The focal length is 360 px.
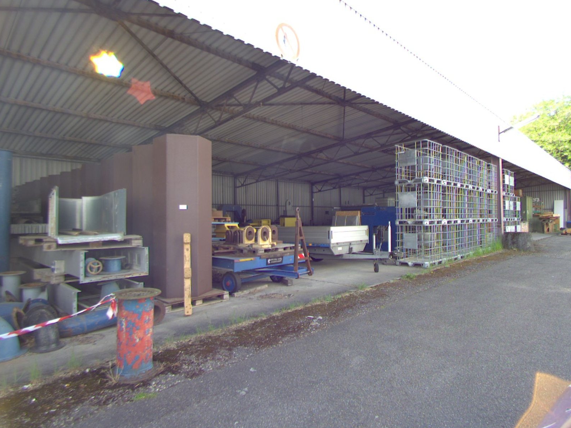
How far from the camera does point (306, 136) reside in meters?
16.2

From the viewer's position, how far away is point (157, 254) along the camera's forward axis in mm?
5838

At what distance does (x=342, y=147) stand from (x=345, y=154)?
66.6 inches

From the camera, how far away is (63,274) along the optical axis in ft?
17.5

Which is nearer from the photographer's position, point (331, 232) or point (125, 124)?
point (331, 232)

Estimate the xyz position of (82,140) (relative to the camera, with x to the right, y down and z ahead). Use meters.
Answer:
(-7.91, -2.76, 14.05)

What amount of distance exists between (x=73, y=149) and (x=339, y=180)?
19378 mm

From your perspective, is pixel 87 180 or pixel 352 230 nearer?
pixel 87 180

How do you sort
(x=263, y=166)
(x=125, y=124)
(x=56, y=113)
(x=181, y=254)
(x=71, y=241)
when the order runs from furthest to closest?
(x=263, y=166) > (x=125, y=124) > (x=56, y=113) > (x=181, y=254) > (x=71, y=241)

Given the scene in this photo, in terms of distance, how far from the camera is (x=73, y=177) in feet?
30.4

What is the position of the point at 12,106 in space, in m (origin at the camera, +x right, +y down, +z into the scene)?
(-8.12, -3.09, 10.78)

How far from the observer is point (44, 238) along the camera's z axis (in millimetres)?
4729

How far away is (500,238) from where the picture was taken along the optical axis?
14.7 metres

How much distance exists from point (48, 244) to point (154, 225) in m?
1.53

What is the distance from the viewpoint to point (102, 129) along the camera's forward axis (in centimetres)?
1327

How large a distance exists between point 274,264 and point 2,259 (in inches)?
179

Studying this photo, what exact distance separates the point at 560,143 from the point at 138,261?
2073 inches

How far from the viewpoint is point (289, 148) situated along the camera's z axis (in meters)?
18.0

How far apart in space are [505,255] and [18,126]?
17.6 m

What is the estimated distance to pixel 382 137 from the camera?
17349mm

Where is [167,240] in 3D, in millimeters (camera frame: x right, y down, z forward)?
(-1844, 404, 5619)

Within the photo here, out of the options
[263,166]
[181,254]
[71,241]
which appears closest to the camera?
[71,241]
